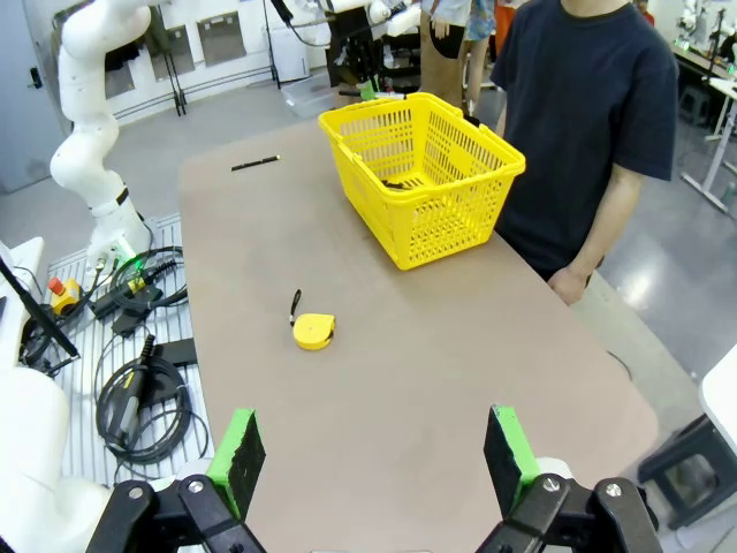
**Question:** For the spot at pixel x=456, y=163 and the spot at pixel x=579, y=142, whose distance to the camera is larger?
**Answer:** spot at pixel x=456, y=163

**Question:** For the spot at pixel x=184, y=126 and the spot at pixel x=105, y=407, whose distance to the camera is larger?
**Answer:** spot at pixel x=184, y=126

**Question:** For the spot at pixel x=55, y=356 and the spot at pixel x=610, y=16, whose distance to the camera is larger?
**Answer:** spot at pixel x=55, y=356

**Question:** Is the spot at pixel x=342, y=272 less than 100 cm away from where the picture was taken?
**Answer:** Yes

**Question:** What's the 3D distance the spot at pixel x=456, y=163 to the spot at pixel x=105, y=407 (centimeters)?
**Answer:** 87.4

